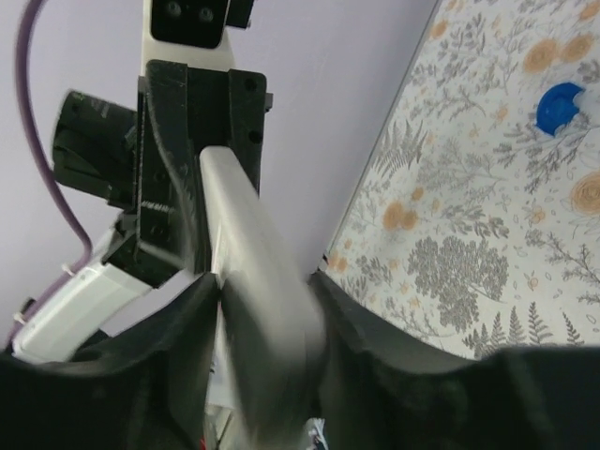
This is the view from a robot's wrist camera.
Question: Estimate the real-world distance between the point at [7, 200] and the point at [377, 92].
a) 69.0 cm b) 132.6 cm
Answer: a

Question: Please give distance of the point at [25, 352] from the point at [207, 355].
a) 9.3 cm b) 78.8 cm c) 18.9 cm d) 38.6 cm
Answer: d

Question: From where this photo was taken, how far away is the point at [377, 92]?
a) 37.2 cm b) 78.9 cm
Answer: b

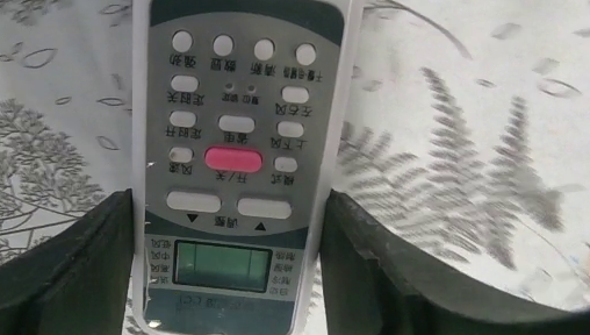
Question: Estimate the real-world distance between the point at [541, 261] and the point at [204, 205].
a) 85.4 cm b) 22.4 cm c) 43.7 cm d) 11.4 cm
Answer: d

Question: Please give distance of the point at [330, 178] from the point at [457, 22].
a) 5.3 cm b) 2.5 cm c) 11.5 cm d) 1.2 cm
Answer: a

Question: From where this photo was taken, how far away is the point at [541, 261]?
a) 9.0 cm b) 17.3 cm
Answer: b

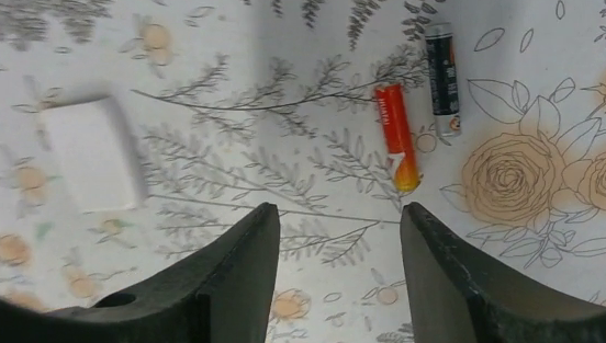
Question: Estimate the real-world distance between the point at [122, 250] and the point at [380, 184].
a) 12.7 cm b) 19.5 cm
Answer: a

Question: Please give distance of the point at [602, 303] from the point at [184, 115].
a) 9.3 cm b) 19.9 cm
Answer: b

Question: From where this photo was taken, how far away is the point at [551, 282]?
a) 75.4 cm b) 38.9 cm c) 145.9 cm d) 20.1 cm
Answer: d

